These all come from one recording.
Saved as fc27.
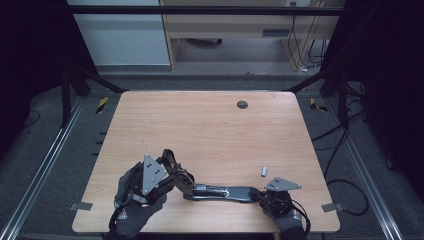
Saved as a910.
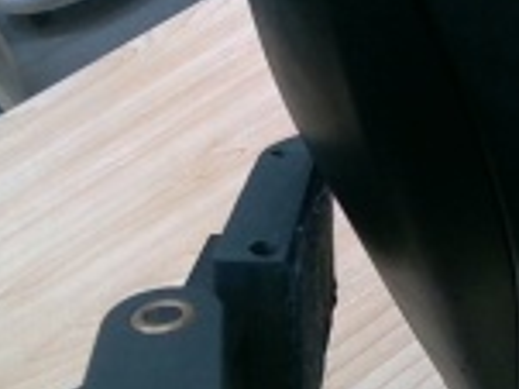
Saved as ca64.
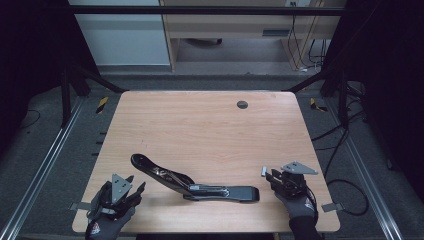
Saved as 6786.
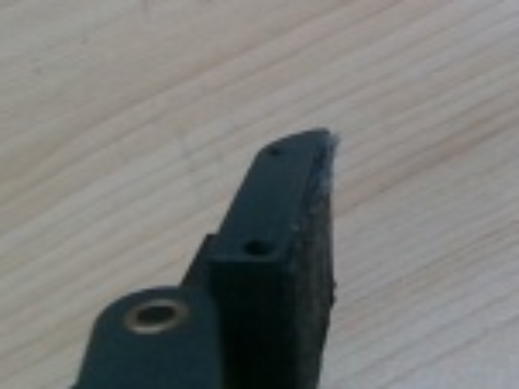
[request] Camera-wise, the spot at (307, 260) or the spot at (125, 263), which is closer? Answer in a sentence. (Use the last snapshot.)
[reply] Comparing the spot at (307, 260) with the spot at (125, 263), the nearer to the camera is the spot at (307, 260).
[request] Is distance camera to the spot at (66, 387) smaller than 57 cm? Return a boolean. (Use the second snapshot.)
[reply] true
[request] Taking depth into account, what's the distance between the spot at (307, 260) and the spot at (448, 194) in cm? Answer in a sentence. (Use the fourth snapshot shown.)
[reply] The vector from the spot at (307, 260) to the spot at (448, 194) has a length of 11.3 cm.
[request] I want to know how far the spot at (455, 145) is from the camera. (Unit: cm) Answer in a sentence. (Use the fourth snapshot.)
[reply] Measured from the camera, the spot at (455, 145) is 19.9 cm away.
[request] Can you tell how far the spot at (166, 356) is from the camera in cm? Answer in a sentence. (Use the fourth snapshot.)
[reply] Along the camera's viewing axis, the spot at (166, 356) is 6.9 cm out.
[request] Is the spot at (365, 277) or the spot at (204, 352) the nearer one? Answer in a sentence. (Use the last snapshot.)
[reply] Looking at the spot at (365, 277) and the spot at (204, 352), what sits nearer the lens is the spot at (204, 352).
